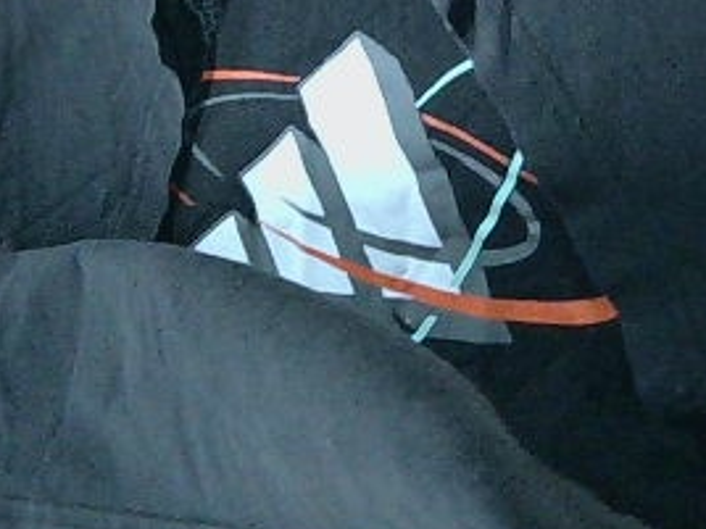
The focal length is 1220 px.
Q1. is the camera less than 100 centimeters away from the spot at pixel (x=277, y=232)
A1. Yes.

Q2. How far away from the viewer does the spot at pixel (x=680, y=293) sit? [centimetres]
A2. The distance between the lens and the spot at pixel (x=680, y=293) is 37.6 centimeters.

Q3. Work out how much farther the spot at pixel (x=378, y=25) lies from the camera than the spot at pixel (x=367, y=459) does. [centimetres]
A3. The range offset of the spot at pixel (x=378, y=25) beyond the spot at pixel (x=367, y=459) is 25.5 centimeters.

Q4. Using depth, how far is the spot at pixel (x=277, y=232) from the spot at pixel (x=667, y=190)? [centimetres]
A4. As the crow flies, the spot at pixel (x=277, y=232) to the spot at pixel (x=667, y=190) is 17.7 centimeters.

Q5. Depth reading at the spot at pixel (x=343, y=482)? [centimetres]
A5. The camera sees the spot at pixel (x=343, y=482) at a depth of 20.4 centimeters.

